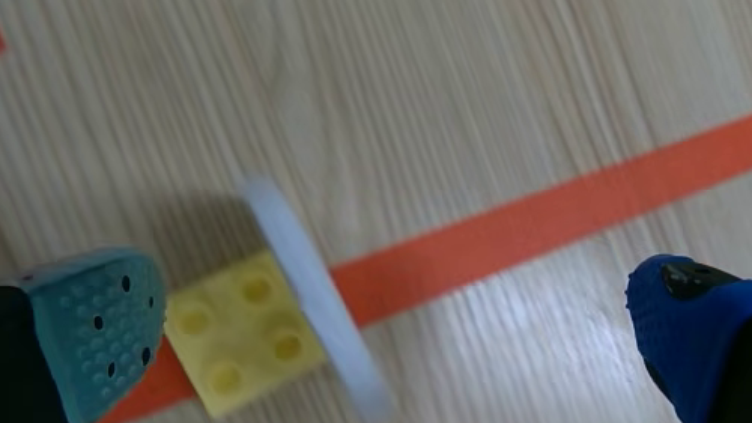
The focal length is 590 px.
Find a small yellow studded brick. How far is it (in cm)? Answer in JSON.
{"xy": [236, 328], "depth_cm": 16.2}
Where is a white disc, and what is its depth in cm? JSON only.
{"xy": [297, 255], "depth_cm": 17.5}
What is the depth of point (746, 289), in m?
0.089
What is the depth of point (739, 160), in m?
0.230
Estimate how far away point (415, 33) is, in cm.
19.1
